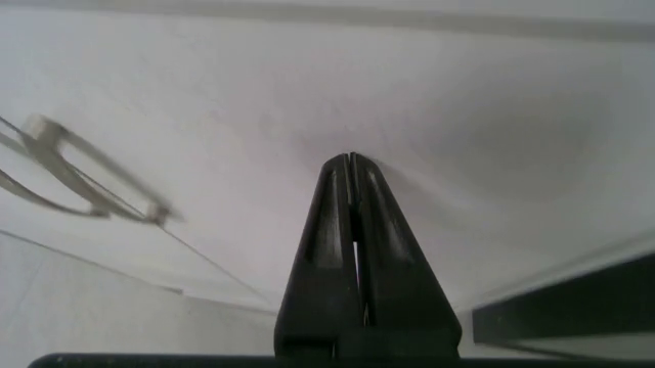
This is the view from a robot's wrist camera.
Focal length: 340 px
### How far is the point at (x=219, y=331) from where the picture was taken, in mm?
911 millimetres

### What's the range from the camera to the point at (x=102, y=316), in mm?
972 millimetres

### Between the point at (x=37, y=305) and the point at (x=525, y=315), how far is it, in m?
1.318 metres

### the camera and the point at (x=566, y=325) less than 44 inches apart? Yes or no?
yes

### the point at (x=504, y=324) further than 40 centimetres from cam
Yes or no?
yes

